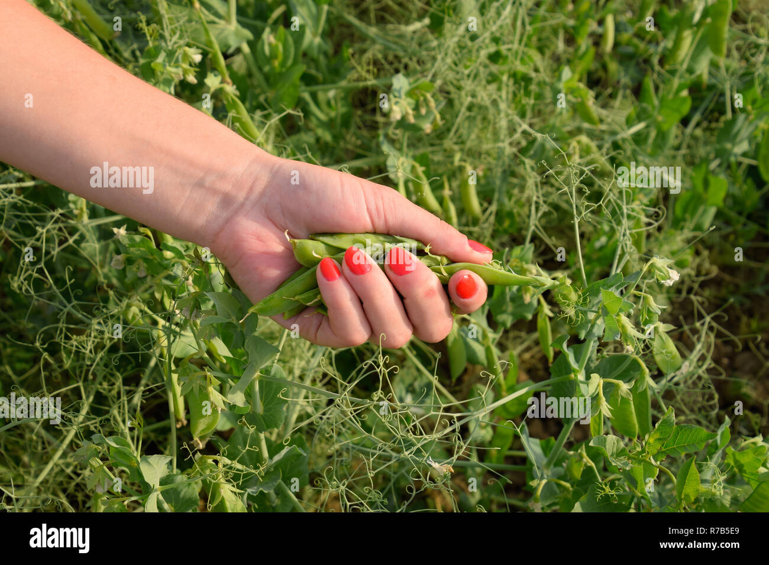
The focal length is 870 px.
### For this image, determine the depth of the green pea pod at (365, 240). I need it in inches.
Close to 16.4 in.

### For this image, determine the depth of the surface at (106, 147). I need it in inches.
Close to 15.8 in.

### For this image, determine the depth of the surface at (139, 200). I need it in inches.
Close to 16.3 in.

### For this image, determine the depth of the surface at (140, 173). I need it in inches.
Close to 16.1 in.

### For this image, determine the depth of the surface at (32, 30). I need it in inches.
Close to 15.6 in.

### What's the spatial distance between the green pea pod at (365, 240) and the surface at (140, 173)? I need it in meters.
It's about 0.111 m.

